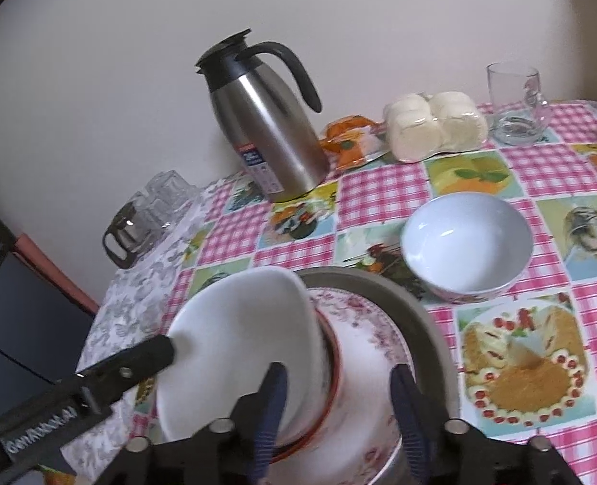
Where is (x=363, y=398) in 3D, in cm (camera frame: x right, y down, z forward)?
(4.5, 11.1, 18.5)

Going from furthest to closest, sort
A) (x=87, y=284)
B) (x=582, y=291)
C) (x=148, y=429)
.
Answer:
(x=87, y=284) → (x=148, y=429) → (x=582, y=291)

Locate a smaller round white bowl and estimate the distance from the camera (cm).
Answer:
(466, 239), 24.8 cm

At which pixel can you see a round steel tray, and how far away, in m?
(431,338), 0.168 m

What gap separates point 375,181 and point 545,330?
11.43 inches

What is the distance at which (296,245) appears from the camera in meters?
0.390

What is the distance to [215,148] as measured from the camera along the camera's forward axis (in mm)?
660

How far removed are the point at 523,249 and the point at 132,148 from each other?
84.0 centimetres

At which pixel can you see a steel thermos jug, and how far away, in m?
[272,142], 0.412 m

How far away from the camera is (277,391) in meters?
0.092

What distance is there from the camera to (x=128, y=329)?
472mm

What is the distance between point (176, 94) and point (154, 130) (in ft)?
0.390

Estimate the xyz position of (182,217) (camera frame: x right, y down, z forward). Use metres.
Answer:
(-0.261, -0.063, 0.630)

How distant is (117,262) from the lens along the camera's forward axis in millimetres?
597

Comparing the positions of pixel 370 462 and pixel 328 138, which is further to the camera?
pixel 328 138

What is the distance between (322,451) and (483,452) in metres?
0.154

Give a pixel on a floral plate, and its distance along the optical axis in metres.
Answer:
(369, 338), 0.211 metres

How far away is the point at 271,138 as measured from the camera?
409 mm

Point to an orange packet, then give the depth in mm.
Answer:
[349,139], 437 mm

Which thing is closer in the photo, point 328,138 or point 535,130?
point 535,130

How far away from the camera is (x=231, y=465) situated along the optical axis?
5.9 centimetres

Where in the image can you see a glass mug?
(514,100)

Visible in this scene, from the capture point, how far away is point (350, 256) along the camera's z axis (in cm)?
32.9
